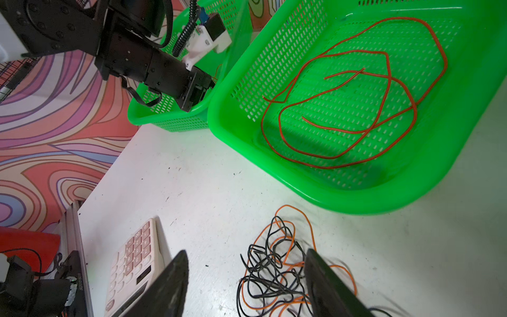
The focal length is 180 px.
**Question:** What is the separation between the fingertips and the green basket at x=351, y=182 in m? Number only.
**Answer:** 0.187

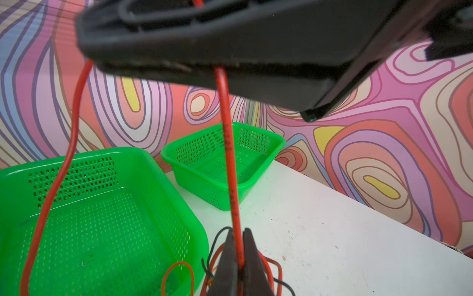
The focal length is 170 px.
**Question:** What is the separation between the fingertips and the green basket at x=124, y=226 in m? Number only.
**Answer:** 0.344

